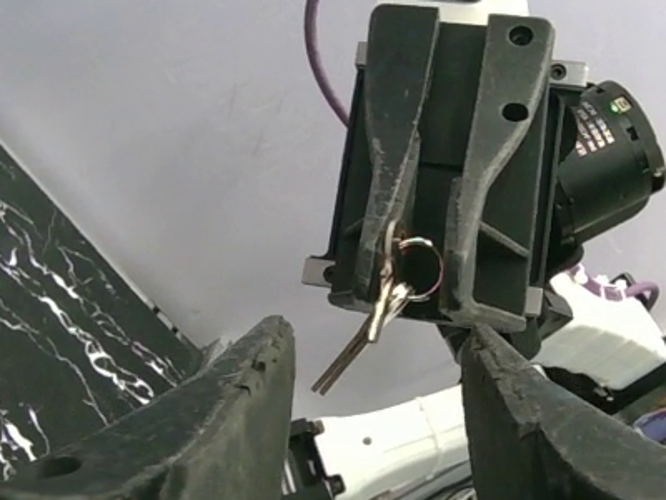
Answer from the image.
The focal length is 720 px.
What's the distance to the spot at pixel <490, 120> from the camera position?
about 210 mm
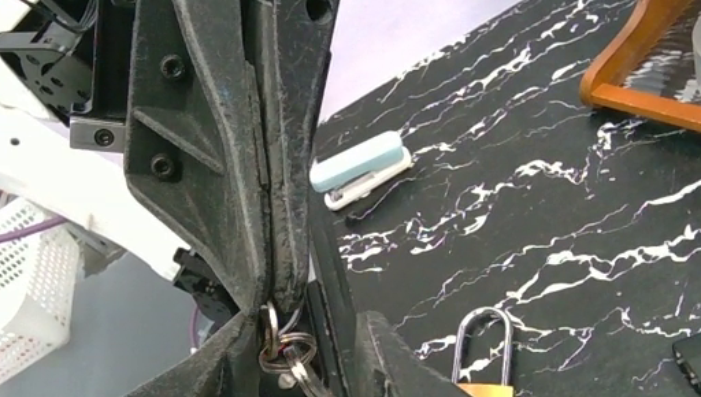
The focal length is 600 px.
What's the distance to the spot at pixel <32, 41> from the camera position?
about 292 mm
